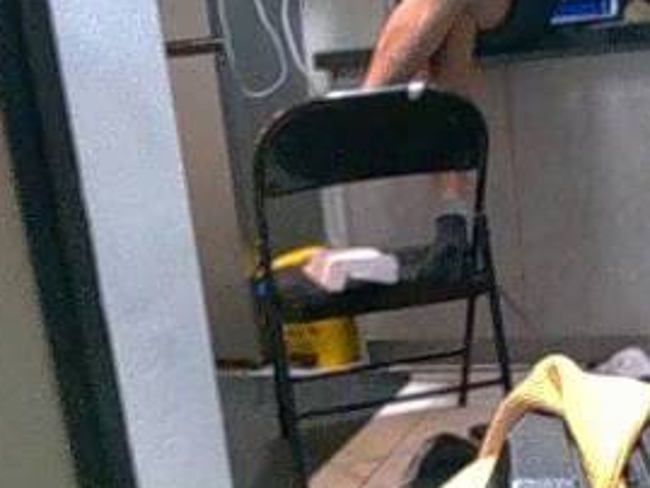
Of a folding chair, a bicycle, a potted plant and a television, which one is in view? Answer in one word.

Chair

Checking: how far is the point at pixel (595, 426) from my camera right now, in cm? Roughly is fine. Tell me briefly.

Somewhere near 9 cm.

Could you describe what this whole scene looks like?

The view is a blurry indoor space with tiled flooring, where a dark folding chair holds a few items on its seat. Behind it, part of a person's bare leg is visible near a counter-like ledge. Something yellow and strap-like sits in the lower right corner, and a pale vertical post or frame stands on the left.

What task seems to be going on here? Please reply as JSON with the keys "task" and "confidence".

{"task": "unclear; a person's bare leg is by a folding chair with items on its seat", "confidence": "low"}

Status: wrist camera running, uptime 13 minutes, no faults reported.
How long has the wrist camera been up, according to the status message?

13 minutes

